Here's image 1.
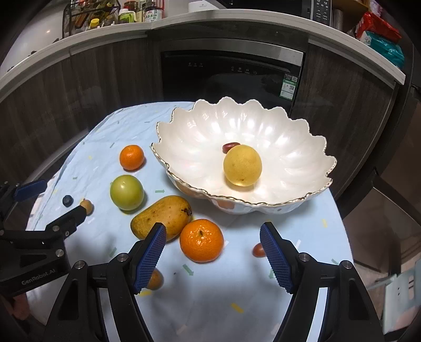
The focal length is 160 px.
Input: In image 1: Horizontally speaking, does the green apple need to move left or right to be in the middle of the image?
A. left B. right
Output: B.
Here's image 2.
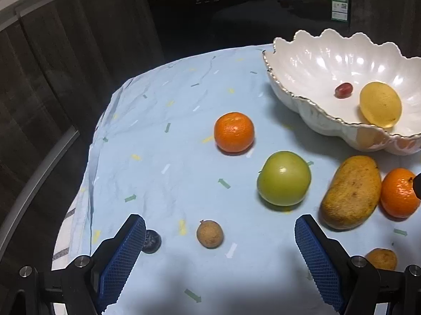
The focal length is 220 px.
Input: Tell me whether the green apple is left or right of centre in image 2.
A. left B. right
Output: B.
